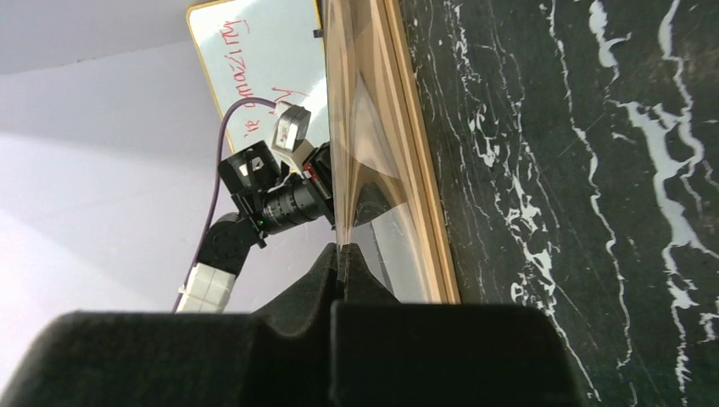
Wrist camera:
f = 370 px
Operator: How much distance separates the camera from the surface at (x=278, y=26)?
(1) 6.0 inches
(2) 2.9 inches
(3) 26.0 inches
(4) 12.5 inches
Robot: (3)
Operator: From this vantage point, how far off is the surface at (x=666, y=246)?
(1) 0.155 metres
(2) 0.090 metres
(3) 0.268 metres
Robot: (1)
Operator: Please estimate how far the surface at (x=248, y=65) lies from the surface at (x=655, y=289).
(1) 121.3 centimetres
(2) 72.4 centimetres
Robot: (2)
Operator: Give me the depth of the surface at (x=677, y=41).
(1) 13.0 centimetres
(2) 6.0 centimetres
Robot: (1)
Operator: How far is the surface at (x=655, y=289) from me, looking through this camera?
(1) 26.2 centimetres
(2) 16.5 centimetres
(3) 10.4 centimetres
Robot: (2)
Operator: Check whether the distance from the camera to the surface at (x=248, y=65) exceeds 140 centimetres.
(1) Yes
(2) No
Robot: (2)
